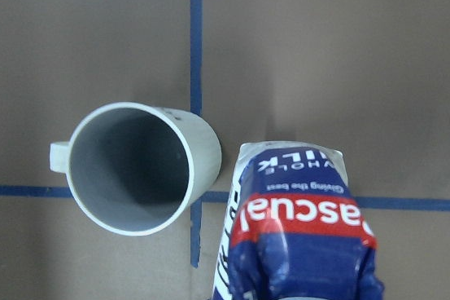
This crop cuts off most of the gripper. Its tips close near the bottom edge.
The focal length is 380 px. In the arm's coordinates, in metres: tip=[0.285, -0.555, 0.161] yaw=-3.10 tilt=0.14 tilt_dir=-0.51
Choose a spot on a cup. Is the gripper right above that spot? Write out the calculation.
Cup: at (137, 162)
Spot straight below the gripper: (294, 218)
Gap right in the image ≈ -0.133 m
Gap up in the image ≈ 0.051 m
Image right, in the arm's axes = (cos(yaw), sin(yaw)) = (cos(-3.10), sin(-3.10)) = (-0.999, -0.042)
Image up, in the arm's axes = (-sin(yaw), cos(yaw)) = (0.042, -0.999)
Move = gap right × image right + gap up × image up = -0.133 × (-0.999, -0.042) + 0.051 × (0.042, -0.999) = (0.135, -0.045) m
Goal = tip + move = (0.285, -0.555) + (0.135, -0.045) = (0.420, -0.600) m
Length of the move = √(0.135² + (-0.045)²) = 0.142 m
Lined up (within 0.02 m)? 0.142 ≥ 0.02, so no
